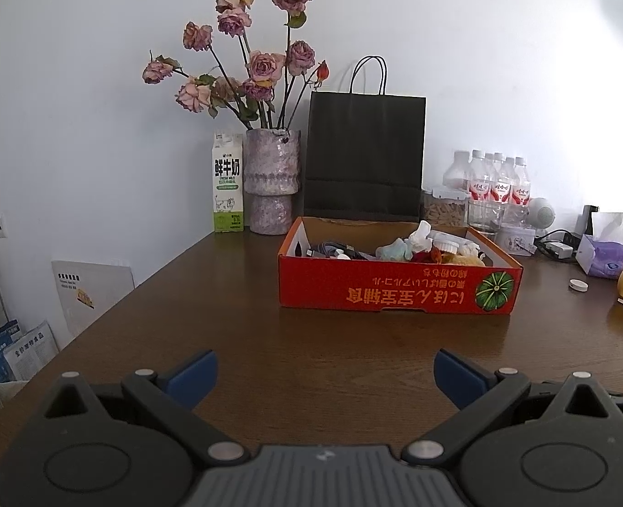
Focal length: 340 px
Need to know how much deeper pixel (46, 324) is than pixel (518, 32). 49.2 cm.
Along the viewing direction, how far away is pixel (227, 316)? It's about 41.6 cm away.
Between pixel (82, 245) and pixel (113, 114), what's closest to the camera? That would be pixel (113, 114).
Identify the one closer to the camera: pixel (155, 419) or pixel (369, 282). Pixel (155, 419), by the look of it.
